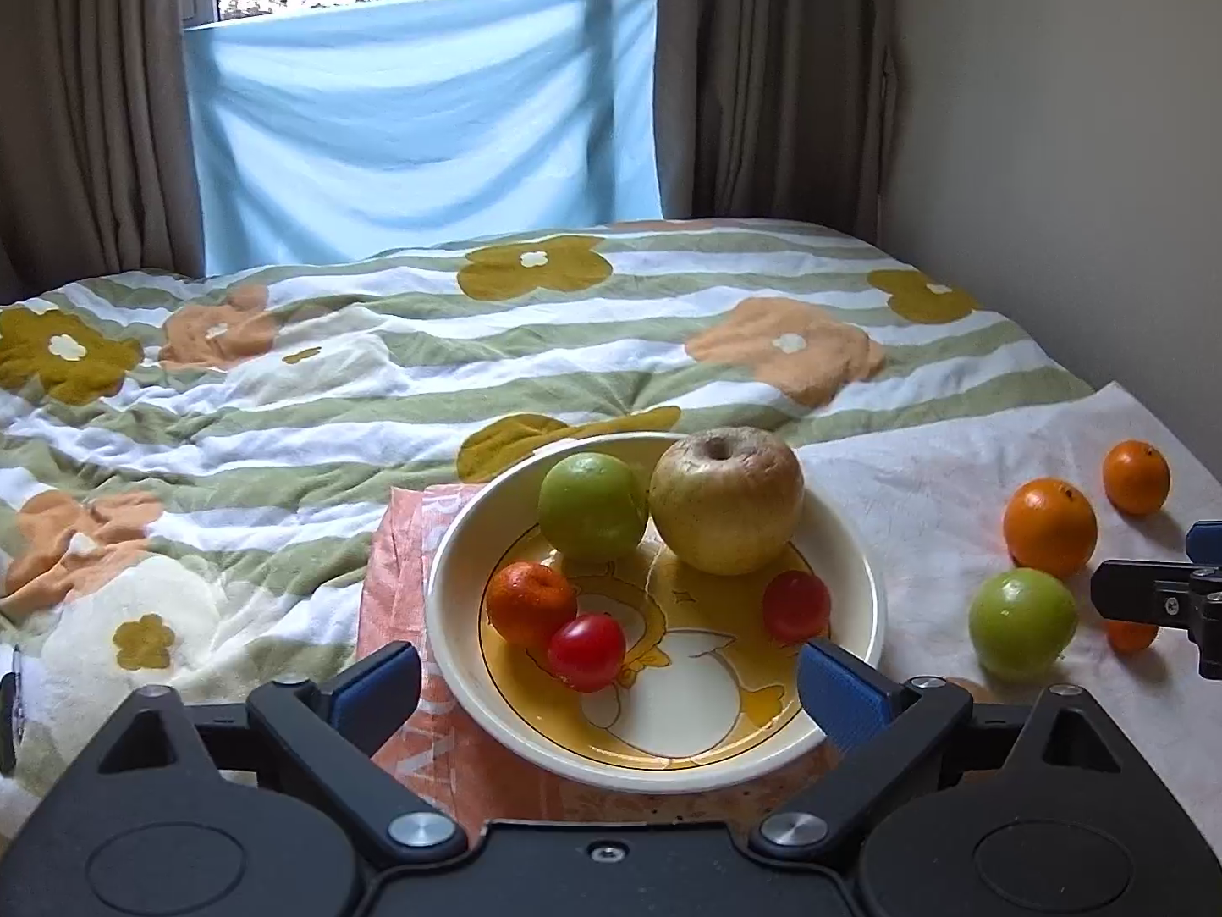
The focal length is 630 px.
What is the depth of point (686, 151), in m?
1.301
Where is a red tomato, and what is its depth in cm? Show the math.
Position in the image: (586, 651)
Edge pixels: (555, 672), (623, 632)
Apparent size = sqrt((623 - 555)^2 + (672 - 632)^2) = 79 px
True size: about 3.2 cm
Distance from the camera = focal length * true size / apparent size = 630 * 3.2 / 79 = 25.5 cm
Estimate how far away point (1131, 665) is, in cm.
24.6
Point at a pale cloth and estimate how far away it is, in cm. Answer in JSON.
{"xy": [924, 494], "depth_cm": 34.7}
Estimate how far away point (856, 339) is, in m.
0.860
